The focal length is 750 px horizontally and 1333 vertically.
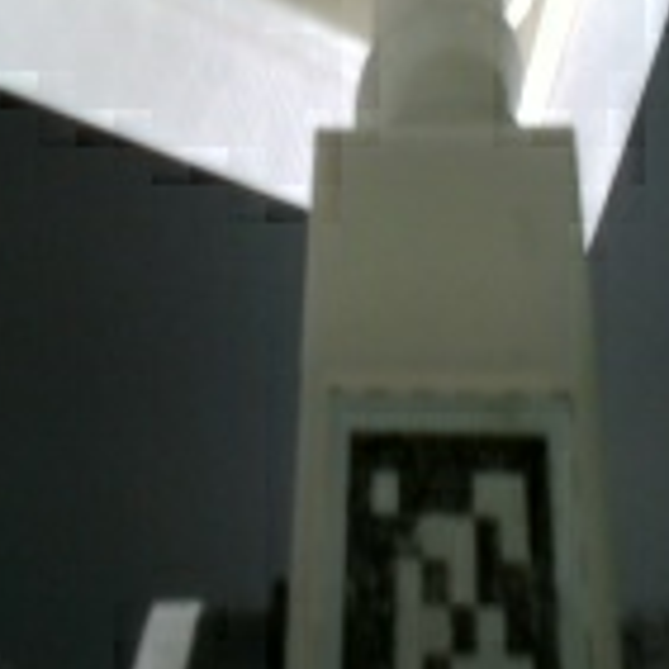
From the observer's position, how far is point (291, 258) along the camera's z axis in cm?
21.1

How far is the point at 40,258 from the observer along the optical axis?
0.209 meters

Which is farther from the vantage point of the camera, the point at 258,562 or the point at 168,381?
the point at 258,562

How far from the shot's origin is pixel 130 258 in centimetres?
21.0

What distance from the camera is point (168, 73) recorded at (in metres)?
0.160

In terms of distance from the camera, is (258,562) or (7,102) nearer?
(7,102)

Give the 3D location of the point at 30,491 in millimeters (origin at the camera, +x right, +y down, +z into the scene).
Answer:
(-93, 27, 240)

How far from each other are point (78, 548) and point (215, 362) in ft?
0.206

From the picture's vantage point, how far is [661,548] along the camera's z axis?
10.18 inches

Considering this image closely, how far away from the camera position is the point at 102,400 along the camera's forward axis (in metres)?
0.228

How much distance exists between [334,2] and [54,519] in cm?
14.2

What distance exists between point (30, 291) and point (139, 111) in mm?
68

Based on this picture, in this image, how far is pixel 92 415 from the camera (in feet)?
0.754

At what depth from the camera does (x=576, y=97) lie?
6.48 inches

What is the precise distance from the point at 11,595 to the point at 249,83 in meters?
0.150

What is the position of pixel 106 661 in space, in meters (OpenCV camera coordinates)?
(-0.078, 0.063, 0.269)

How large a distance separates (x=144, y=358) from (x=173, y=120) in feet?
0.226

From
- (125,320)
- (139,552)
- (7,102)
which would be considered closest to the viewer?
(7,102)

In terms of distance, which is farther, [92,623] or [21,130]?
[92,623]

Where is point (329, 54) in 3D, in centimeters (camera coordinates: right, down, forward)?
(-0.1, -3.4, 15.9)

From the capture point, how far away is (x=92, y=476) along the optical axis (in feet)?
0.783

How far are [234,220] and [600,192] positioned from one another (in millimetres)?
96

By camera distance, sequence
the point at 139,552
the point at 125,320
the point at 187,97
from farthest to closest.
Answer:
the point at 139,552
the point at 125,320
the point at 187,97
